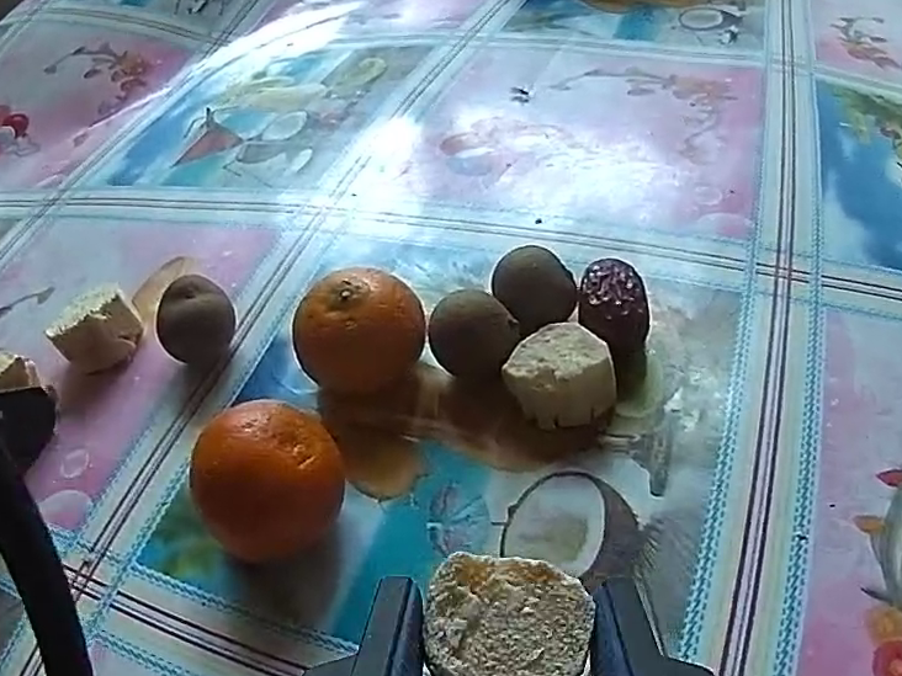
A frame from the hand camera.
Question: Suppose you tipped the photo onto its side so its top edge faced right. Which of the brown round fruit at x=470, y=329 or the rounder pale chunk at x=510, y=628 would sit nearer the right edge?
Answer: the brown round fruit

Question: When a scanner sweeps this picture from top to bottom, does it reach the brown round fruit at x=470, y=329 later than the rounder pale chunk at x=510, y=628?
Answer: no

